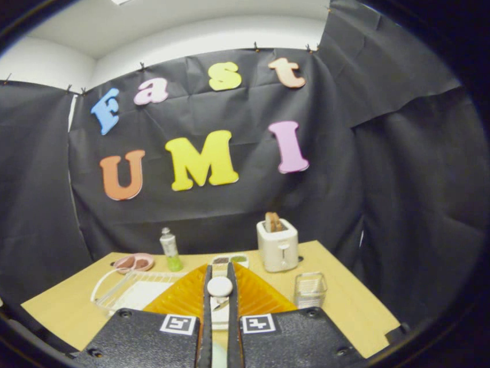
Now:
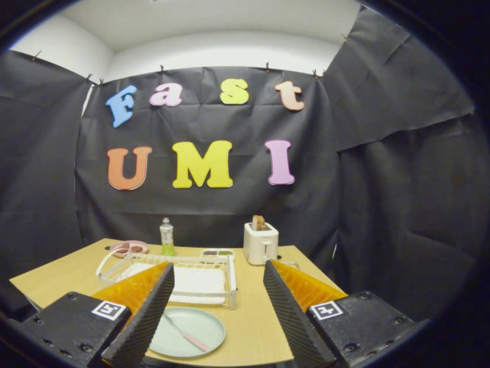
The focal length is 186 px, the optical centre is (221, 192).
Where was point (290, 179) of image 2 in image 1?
[303, 164]
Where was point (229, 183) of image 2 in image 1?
[234, 178]
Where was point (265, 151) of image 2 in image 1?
[270, 136]
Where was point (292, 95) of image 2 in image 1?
[289, 71]
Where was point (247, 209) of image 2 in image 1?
[259, 204]
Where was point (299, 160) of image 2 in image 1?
[311, 141]
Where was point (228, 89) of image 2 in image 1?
[217, 74]
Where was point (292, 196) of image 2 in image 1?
[308, 183]
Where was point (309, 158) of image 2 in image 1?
[322, 138]
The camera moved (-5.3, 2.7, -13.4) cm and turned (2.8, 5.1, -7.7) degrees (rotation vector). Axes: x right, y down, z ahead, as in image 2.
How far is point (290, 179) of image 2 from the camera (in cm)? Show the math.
Same point in image 1: (303, 164)
Lens distortion: too large to triangulate
Estimated depth: about 107.8 cm
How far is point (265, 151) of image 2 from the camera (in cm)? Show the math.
Same point in image 1: (270, 136)
Lens distortion: too large to triangulate
Estimated depth: about 108.7 cm
